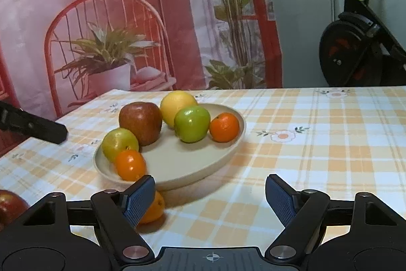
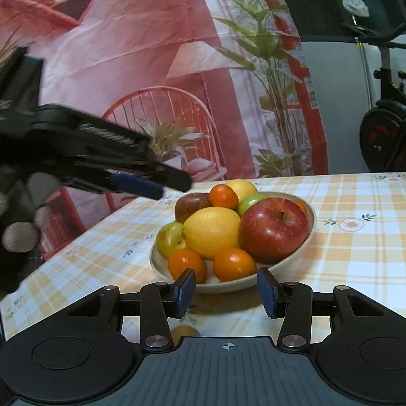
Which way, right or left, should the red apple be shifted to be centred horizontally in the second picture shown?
Left.
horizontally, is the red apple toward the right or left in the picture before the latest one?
Left.
